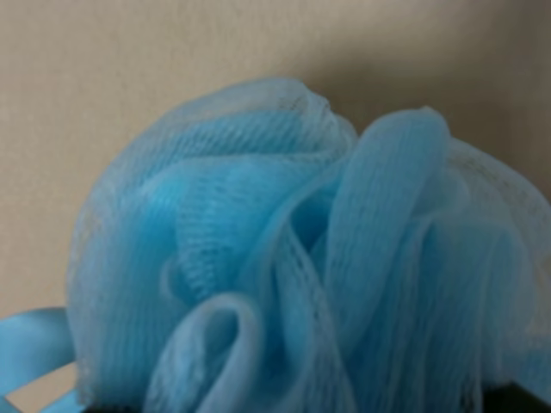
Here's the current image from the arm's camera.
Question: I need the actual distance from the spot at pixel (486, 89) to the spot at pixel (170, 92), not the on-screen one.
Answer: about 115 mm

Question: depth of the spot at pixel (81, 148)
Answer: about 195 mm

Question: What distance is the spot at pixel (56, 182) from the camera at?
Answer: about 199 mm

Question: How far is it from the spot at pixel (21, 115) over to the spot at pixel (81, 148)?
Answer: about 23 mm

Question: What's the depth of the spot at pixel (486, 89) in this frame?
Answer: about 193 mm

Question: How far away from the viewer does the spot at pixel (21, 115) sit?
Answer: about 191 mm

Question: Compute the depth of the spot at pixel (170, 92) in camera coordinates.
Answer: about 190 mm

